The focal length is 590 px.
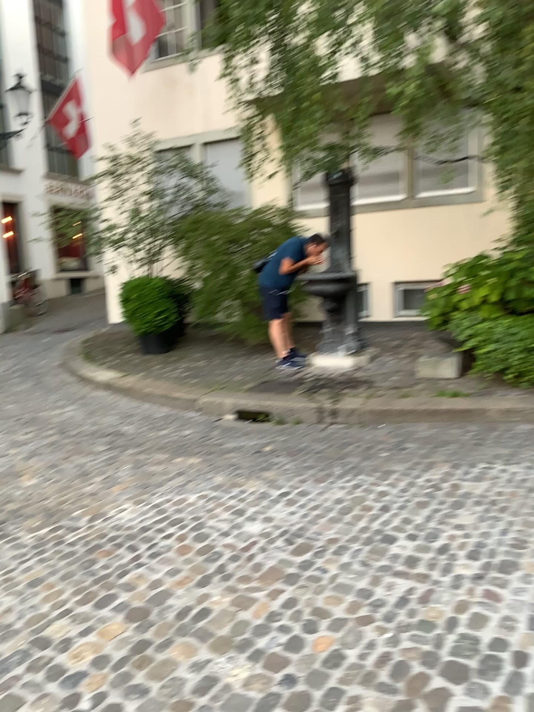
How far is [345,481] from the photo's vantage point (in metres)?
3.74

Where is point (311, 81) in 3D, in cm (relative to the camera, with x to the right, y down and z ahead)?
(32, -201, 437)

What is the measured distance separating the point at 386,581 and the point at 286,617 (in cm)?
49

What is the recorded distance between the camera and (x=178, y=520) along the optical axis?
331 cm

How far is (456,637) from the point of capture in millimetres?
2197

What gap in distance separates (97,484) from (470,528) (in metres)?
2.32

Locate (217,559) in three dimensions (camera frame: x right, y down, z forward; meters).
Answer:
(-0.25, 0.99, 2.88)

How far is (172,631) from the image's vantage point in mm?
2354

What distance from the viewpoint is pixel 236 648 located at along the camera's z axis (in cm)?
223

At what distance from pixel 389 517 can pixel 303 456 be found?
1.17 meters

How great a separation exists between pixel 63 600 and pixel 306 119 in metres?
3.91

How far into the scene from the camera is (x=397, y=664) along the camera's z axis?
2.08m

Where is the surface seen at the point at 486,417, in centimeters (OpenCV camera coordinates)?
(179, 52, 485)

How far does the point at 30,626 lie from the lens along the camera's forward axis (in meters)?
2.46

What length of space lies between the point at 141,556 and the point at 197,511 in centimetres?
53

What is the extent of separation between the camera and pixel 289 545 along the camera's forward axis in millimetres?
2965

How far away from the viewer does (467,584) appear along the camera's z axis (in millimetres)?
2518
